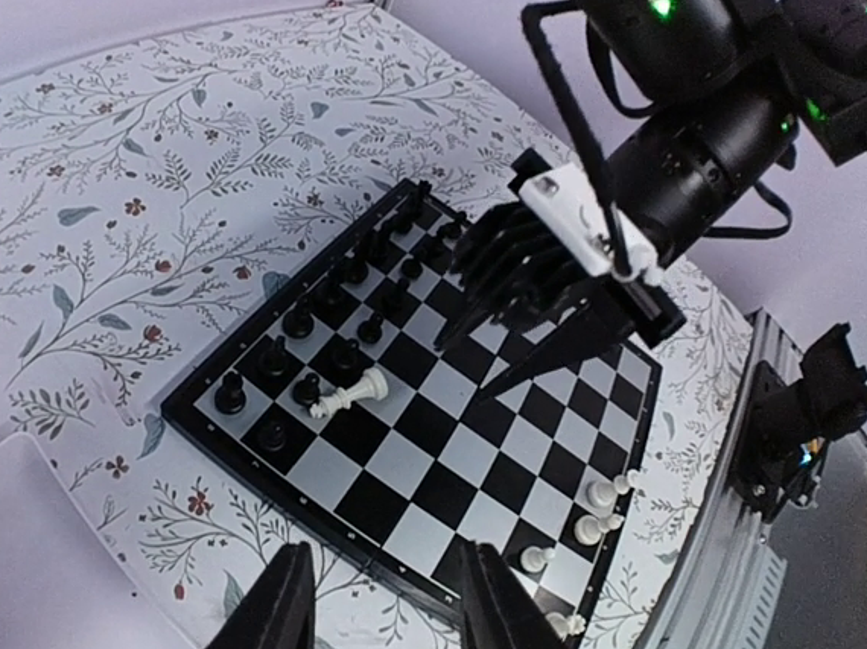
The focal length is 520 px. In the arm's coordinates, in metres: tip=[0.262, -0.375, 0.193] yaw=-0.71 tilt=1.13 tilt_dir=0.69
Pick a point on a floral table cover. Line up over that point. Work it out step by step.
Floral table cover: pixel (105, 204)
Spot straight below the gripper: (270, 607)
Offset right in the picture ≈ -0.158 m
Offset up in the picture ≈ 0.249 m
Picture right, in the arm's axes = (cos(yaw), sin(yaw)) = (cos(-0.71), sin(-0.71)) = (0.758, -0.652)
Picture up, in the arm's axes = (-sin(yaw), cos(yaw)) = (0.652, 0.758)
Move = offset right × picture right + offset up × picture up = -0.158 × (0.758, -0.652) + 0.249 × (0.652, 0.758) = (0.043, 0.292) m
Goal = tip + move = (0.262, -0.375) + (0.043, 0.292) = (0.305, -0.083) m
Length of the move = √(0.043² + 0.292²) = 0.295 m
Lined up before the move (within 0.02 m)? 0.295 ≥ 0.02, so no
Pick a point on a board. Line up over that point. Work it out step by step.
Board: pixel (396, 478)
Spot straight below the gripper: (270, 607)
Offset right in the picture ≈ 0.063 m
Offset up in the picture ≈ 0.078 m
Picture right, in the arm's axes = (cos(yaw), sin(yaw)) = (cos(-0.71), sin(-0.71)) = (0.758, -0.652)
Picture up, in the arm's axes = (-sin(yaw), cos(yaw)) = (0.652, 0.758)
Move = offset right × picture right + offset up × picture up = 0.063 × (0.758, -0.652) + 0.078 × (0.652, 0.758) = (0.099, 0.018) m
Goal = tip + move = (0.262, -0.375) + (0.099, 0.018) = (0.361, -0.357) m
Length of the move = √(0.099² + 0.018²) = 0.101 m
Lined up before the move (within 0.02 m)? 0.101 ≥ 0.02, so no
